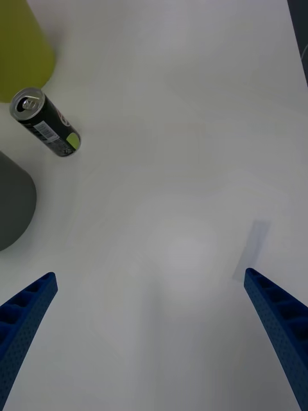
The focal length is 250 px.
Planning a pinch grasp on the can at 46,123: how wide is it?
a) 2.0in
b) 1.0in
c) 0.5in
a
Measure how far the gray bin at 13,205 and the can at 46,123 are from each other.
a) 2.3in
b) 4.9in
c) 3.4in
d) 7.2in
b
